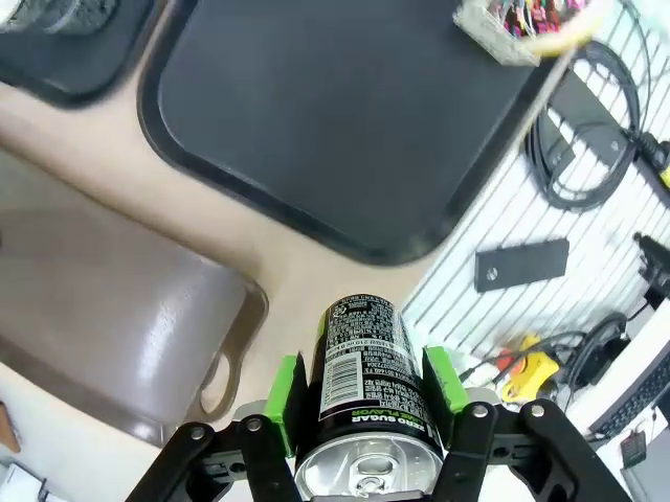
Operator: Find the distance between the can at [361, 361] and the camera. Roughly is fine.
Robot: 135 mm from the camera.
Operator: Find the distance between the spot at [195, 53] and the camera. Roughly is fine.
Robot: 231 mm from the camera.
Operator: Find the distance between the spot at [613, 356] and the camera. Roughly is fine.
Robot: 565 mm from the camera.
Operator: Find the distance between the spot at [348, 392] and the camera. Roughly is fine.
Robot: 119 mm from the camera.
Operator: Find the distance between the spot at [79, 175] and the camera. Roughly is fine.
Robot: 265 mm from the camera.
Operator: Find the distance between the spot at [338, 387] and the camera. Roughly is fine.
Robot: 124 mm from the camera.
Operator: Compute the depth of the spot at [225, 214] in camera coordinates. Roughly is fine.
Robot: Its depth is about 291 mm.
